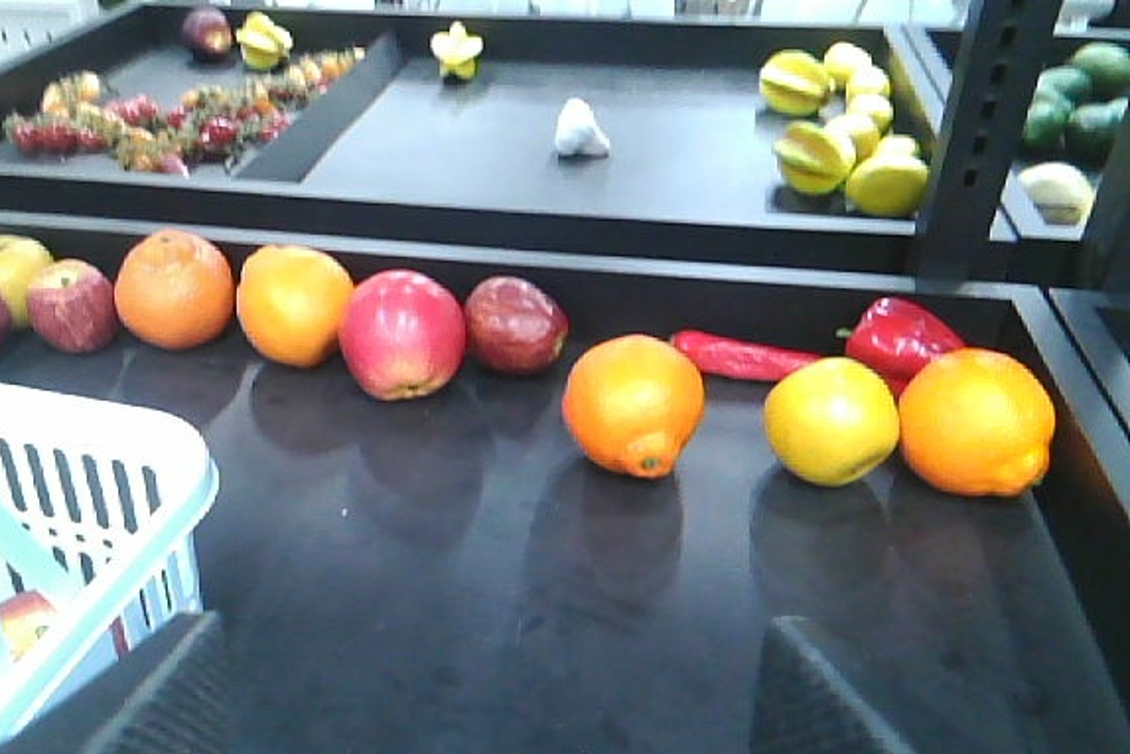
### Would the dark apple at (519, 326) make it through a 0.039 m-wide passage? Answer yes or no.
no

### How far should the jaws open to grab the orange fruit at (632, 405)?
approximately 0.088 m

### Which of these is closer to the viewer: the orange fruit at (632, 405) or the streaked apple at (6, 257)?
the orange fruit

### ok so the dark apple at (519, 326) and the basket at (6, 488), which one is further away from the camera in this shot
the dark apple

